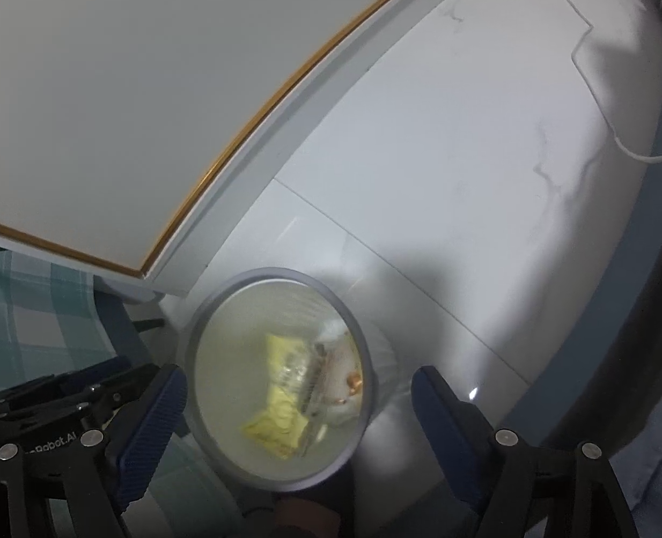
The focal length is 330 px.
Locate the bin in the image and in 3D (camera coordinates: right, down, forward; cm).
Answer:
(199, 331), at (-13.4, 6.4, 31.6)

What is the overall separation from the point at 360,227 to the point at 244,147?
23.3 cm

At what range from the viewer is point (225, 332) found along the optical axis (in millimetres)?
336

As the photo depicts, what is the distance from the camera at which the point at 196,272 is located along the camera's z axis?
61.4 cm

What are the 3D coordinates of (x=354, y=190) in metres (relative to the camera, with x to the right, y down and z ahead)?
(0.042, -0.135, 0.557)

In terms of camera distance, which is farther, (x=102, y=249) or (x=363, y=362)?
(x=102, y=249)

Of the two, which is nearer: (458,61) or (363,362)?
(363,362)

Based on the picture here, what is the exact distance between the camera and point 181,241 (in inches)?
21.05

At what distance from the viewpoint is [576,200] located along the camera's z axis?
1.358 feet

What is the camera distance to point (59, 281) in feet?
1.280

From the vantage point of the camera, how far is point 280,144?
56.9cm

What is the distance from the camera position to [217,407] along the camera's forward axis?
1.034 feet

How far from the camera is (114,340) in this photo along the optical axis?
1.414 feet

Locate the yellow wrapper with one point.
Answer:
(279, 379)

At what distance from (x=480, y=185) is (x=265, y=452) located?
0.481 m

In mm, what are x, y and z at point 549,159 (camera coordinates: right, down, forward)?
(367, -183, 442)

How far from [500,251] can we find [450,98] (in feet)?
0.974

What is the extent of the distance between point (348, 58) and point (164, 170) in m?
0.393

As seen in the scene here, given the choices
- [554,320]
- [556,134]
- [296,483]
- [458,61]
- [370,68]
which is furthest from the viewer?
[370,68]
